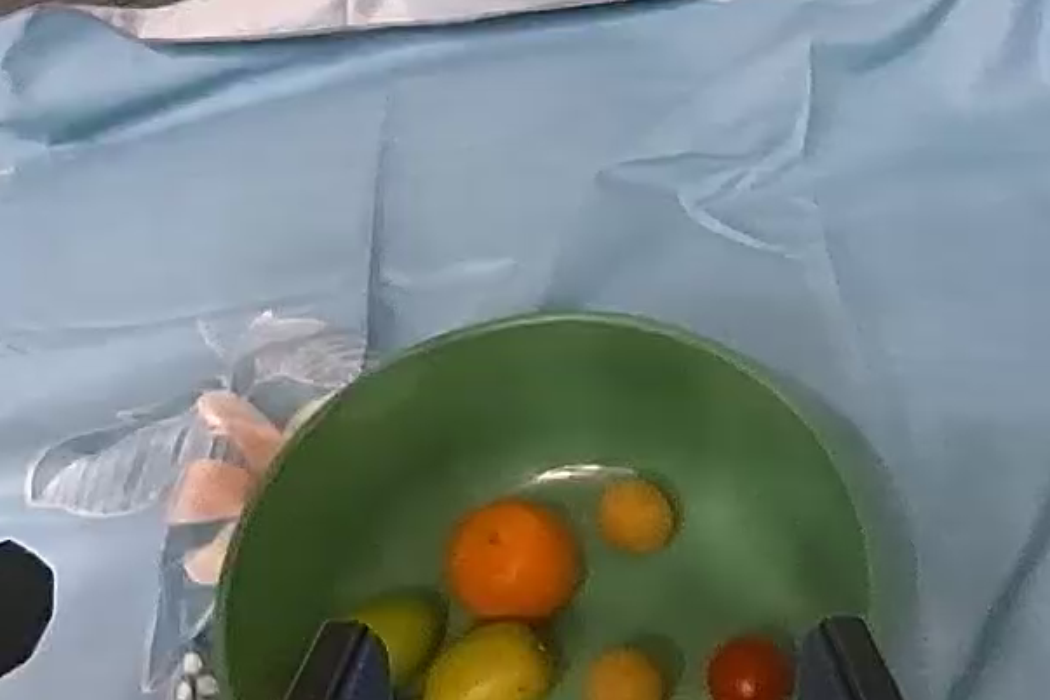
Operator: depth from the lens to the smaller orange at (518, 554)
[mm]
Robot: ~365 millimetres.
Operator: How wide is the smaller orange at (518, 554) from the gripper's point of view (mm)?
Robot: ~48 millimetres.
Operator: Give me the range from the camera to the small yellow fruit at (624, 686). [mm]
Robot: ~348 millimetres.
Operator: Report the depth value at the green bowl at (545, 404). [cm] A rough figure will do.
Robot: ~39 centimetres.
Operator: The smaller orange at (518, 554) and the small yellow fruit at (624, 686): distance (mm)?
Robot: ~58 millimetres.
